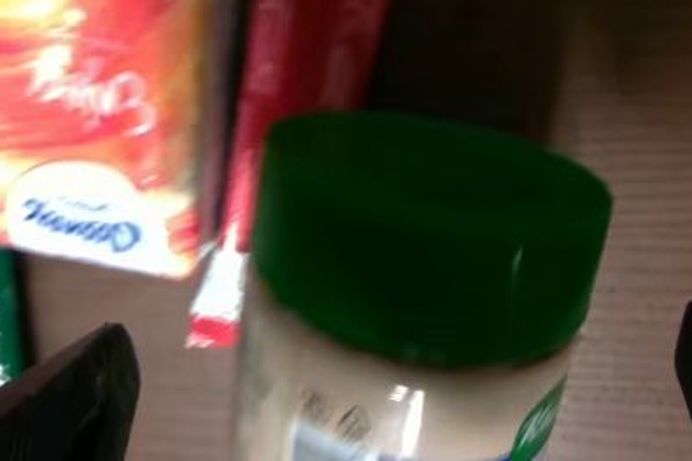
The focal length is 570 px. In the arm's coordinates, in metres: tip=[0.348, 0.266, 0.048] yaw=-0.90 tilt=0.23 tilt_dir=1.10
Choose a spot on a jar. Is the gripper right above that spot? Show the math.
Jar: pixel (428, 237)
Going straight down, the gripper lands at: (392, 365)
Error right in the image ~ 0.006 m
Error up in the image ~ 0.026 m
Image right, in the arm's axes = (cos(yaw), sin(yaw)) = (cos(-0.90), sin(-0.90)) = (0.622, -0.783)
Image up, in the arm's axes = (-sin(yaw), cos(yaw)) = (0.783, 0.622)
Move = error right * image right + error up * image up = 0.006 * (0.622, -0.783) + 0.026 * (0.783, 0.622) = (0.024, 0.011) m
Target = tip + move = (0.348, 0.266) + (0.024, 0.011) = (0.372, 0.277) m
Length of the move = sqrt(0.024**2 + 0.011**2) = 0.026 m
Lined up (within 0.02 m)? 0.026 >= 0.02, so no
